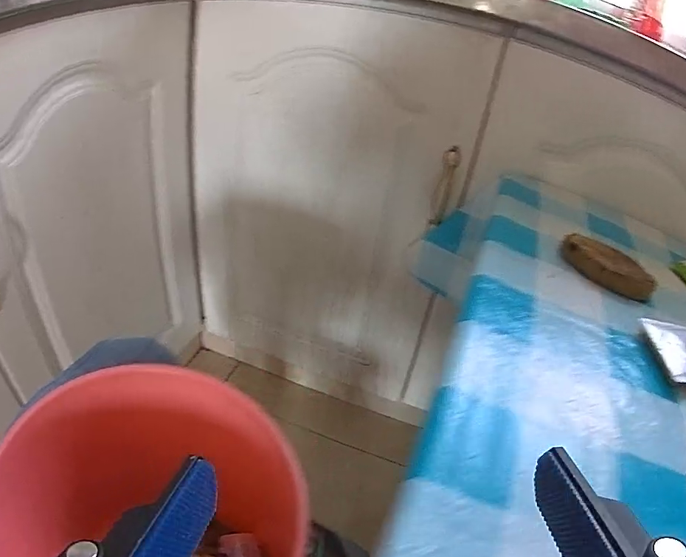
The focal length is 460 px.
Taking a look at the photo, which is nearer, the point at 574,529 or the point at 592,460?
the point at 574,529

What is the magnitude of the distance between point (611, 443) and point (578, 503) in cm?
15.0

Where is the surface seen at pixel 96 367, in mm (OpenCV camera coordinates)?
(-202, 66, 325)

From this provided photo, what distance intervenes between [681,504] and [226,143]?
67.8cm

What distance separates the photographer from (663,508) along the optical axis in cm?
15.9

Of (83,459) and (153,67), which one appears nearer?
(83,459)

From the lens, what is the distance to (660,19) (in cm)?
72.2

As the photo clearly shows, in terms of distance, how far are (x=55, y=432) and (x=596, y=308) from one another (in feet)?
1.319

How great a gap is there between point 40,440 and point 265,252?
0.519 metres

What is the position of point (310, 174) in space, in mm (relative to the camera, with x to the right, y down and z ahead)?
(-47, -148, 629)

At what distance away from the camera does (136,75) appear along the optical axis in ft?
1.668

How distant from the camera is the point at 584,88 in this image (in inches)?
17.02

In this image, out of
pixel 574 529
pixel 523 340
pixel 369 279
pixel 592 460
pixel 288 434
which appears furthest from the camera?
pixel 288 434

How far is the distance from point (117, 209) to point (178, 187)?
13.5 centimetres

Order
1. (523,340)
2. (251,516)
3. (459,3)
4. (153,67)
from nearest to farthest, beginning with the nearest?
(523,340) < (251,516) < (459,3) < (153,67)

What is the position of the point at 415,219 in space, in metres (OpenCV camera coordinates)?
(0.097, -0.081, 0.606)

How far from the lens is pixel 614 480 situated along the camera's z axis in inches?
6.79

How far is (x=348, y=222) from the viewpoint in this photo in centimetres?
64.8

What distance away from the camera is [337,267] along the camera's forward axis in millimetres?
698

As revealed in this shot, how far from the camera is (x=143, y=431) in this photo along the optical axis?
1.023ft

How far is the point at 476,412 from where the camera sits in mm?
201

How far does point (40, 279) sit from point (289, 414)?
56.0 cm

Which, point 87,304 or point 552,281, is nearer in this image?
point 552,281
